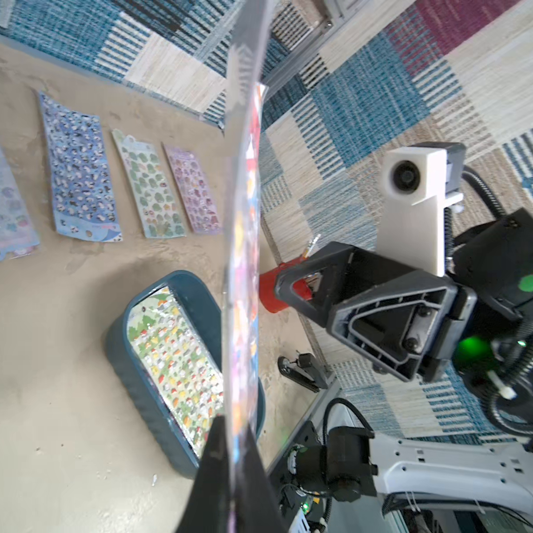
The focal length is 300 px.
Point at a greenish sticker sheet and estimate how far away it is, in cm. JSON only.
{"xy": [161, 215], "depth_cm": 53.2}
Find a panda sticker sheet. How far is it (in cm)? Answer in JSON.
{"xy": [81, 185], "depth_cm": 43.7}
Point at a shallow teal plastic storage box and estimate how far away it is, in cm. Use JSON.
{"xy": [193, 296], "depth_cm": 47.7}
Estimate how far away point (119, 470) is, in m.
0.328
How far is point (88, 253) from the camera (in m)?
0.403
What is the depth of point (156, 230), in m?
0.505
